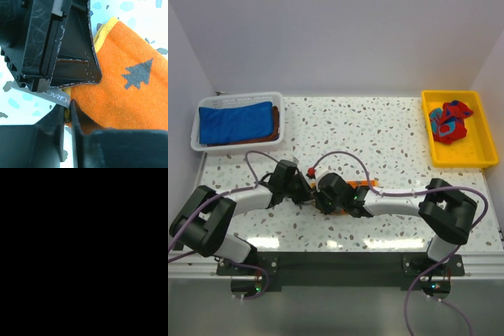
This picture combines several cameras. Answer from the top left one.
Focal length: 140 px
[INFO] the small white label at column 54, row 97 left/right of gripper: left
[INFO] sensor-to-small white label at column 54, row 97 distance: 13 cm
